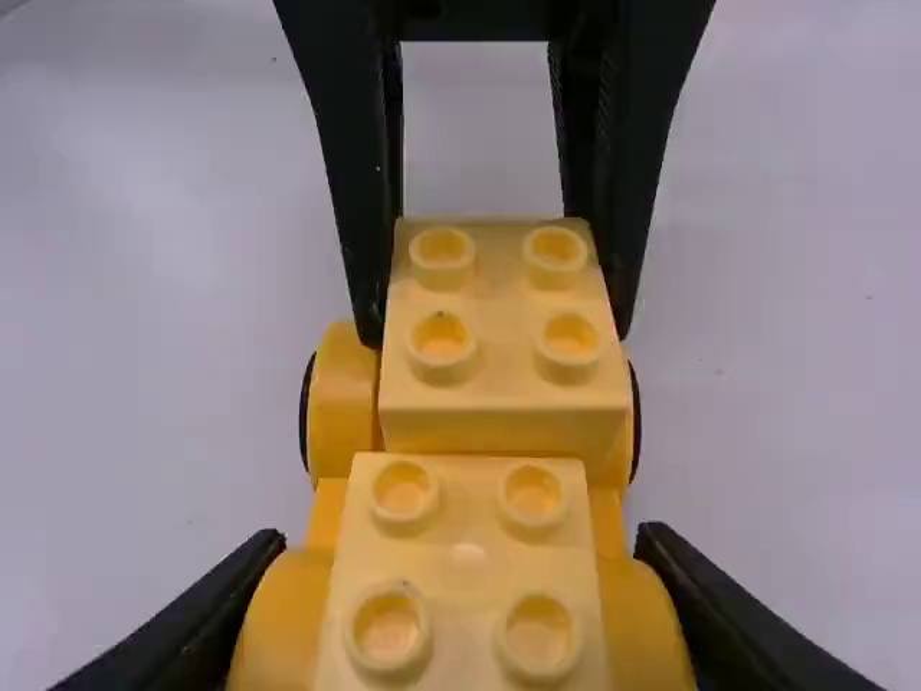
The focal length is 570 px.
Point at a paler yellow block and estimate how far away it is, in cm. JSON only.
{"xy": [504, 360], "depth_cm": 7.7}
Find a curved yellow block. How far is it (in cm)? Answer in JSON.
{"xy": [343, 382], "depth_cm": 9.3}
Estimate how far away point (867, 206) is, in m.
0.185
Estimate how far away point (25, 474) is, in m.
0.121
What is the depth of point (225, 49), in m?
0.278
